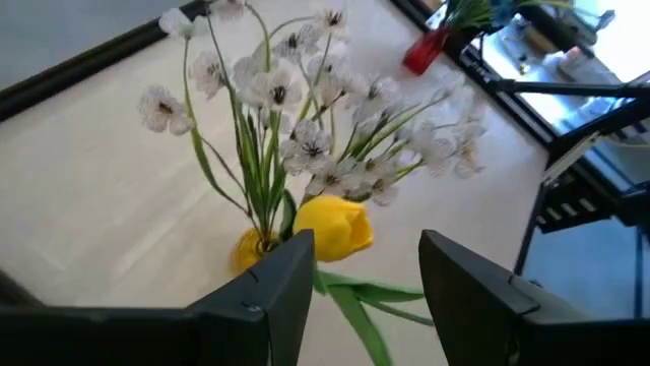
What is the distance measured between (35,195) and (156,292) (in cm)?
17.2

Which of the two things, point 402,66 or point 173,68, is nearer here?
point 173,68

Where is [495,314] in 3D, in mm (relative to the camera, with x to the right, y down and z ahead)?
(31, 24, 60)

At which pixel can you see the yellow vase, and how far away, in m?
[254, 247], 0.372 m

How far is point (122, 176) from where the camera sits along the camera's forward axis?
408 millimetres

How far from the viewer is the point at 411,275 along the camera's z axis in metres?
0.531

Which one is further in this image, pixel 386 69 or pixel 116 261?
pixel 386 69

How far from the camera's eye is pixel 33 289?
0.337 meters

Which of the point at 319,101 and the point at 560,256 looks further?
the point at 560,256

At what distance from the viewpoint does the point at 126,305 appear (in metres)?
0.364

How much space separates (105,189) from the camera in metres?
0.396

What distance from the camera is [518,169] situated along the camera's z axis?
751 mm

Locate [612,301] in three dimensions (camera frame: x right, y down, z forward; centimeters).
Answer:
(188.1, 75.9, 215.2)

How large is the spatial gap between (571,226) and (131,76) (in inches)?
42.79

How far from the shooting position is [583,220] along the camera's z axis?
882mm

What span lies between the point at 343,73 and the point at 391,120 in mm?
53

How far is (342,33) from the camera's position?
0.660 feet

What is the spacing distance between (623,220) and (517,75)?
1.501ft
